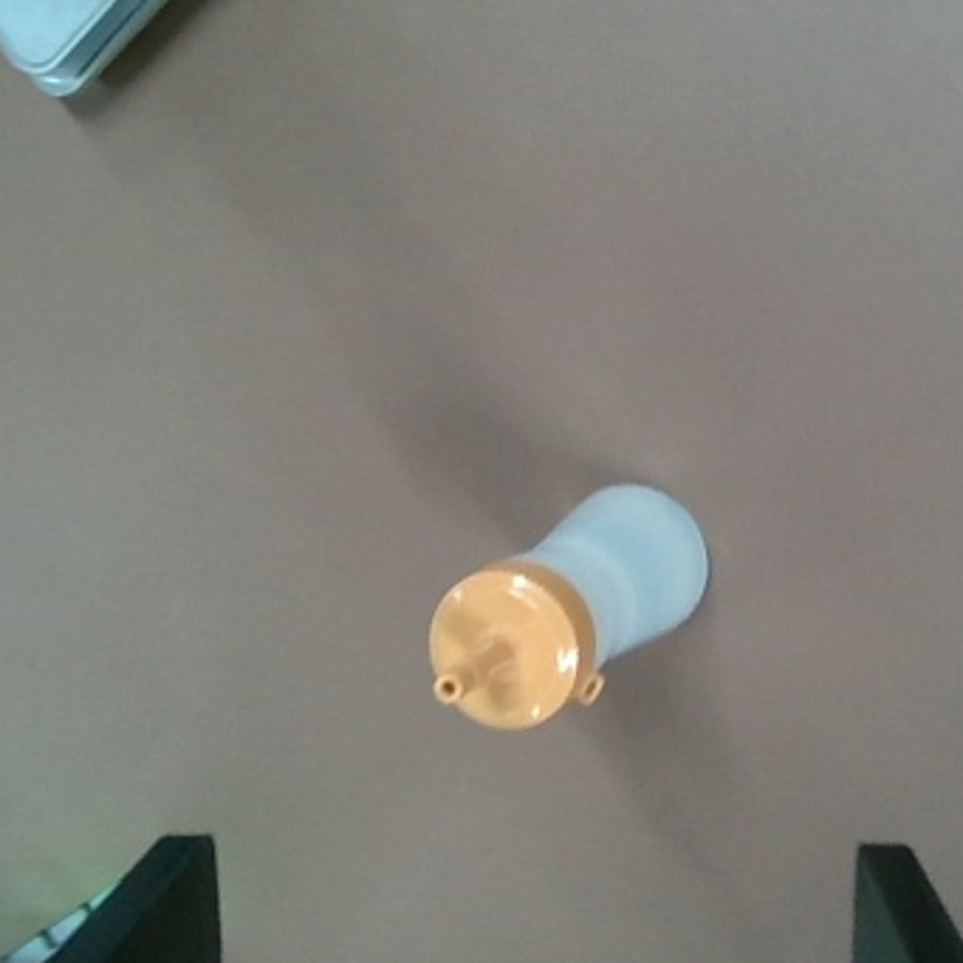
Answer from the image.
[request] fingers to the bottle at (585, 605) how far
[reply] roughly 0.206 m
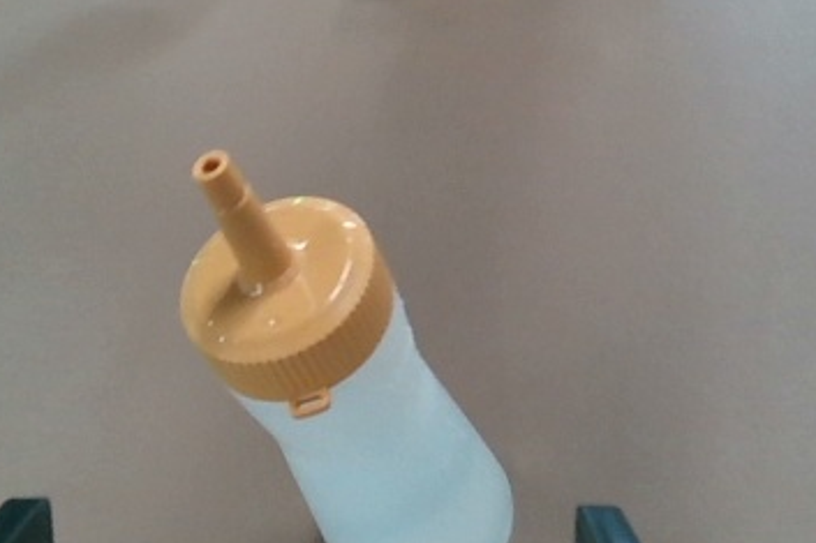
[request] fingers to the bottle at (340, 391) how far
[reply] roughly 0.062 m
